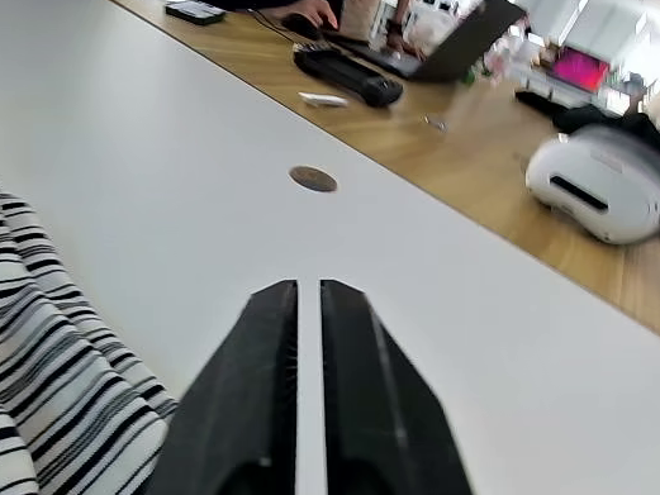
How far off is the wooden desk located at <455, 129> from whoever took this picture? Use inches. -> Approximately 26 in
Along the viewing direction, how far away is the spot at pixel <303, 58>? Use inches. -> Approximately 27 in
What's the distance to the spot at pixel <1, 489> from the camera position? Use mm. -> Approximately 106 mm
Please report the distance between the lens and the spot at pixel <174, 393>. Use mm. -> Approximately 158 mm
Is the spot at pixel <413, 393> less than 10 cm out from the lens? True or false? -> True
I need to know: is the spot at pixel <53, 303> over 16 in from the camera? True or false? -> False
